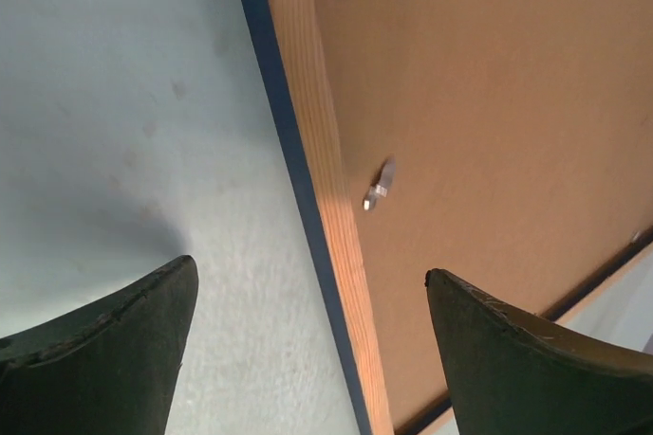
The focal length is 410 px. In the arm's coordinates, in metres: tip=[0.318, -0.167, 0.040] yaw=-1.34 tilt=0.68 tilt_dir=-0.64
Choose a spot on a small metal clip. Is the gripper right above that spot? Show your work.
Small metal clip: at (380, 183)
Going straight down, the gripper lands at: (273, 244)
Gap right in the picture ≈ 0.047 m
Gap up in the picture ≈ 0.022 m
Picture right, in the arm's axes = (cos(yaw), sin(yaw)) = (cos(-1.34), sin(-1.34)) = (0.229, -0.973)
Picture up, in the arm's axes = (-sin(yaw), cos(yaw)) = (0.973, 0.229)
Move = gap right · picture right + gap up · picture up = 0.047 · (0.229, -0.973) + 0.022 · (0.973, 0.229) = (0.032, -0.041) m
New position = tip + move = (0.318, -0.167) + (0.032, -0.041) = (0.350, -0.208) m
Length of the move = √(0.032² + (-0.041)²) = 0.052 m
Lined up (within 0.02 m)? 0.052 ≥ 0.02, so no
